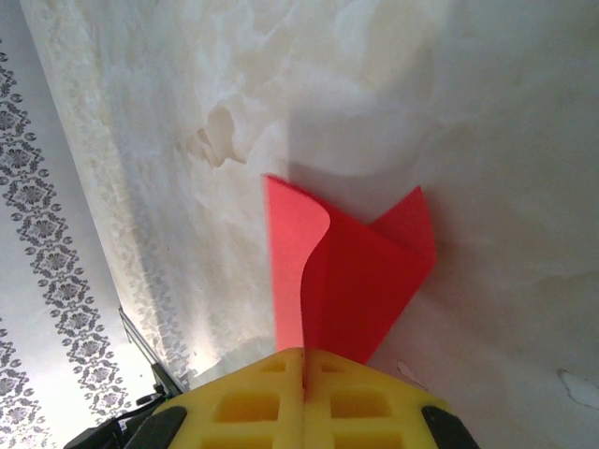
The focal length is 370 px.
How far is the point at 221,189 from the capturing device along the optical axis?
0.621ft

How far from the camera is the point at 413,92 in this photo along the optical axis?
0.293ft

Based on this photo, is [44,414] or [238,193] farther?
[44,414]

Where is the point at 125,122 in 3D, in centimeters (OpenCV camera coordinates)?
(-13.6, -8.3, 28.6)

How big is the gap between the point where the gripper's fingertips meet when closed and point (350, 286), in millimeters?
27

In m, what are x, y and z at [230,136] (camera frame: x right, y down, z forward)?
(-0.031, -0.041, 0.165)

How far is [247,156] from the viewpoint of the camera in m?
0.16

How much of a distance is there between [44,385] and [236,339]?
603 mm

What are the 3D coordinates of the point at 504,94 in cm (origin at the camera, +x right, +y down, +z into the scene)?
(4.1, -2.7, 7.4)

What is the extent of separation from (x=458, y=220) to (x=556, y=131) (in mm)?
29

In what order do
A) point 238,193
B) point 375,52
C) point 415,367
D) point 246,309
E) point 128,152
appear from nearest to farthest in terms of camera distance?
point 375,52, point 415,367, point 238,193, point 246,309, point 128,152

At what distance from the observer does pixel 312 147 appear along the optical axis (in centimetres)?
12.4

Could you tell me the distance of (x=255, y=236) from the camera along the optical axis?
0.580ft

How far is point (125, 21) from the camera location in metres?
0.22

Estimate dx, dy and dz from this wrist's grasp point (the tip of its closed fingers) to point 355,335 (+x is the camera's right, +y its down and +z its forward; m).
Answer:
(0.016, -0.003, 0.020)

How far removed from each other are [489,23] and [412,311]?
77 mm

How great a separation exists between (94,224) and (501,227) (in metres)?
0.64

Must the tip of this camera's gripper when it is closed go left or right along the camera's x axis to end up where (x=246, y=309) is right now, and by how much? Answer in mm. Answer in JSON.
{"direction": "left", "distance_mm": 31}

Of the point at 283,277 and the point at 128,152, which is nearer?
the point at 283,277

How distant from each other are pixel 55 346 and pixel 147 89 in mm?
606

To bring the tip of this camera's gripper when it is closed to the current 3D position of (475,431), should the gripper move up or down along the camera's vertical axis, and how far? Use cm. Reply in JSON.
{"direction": "down", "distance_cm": 2.4}

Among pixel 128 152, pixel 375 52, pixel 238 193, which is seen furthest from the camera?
pixel 128 152

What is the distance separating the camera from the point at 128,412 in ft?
1.46

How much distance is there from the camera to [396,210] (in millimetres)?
102

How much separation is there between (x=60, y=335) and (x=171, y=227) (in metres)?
0.53

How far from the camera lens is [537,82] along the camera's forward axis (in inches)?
2.70

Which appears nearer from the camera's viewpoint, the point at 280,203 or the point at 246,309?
the point at 280,203
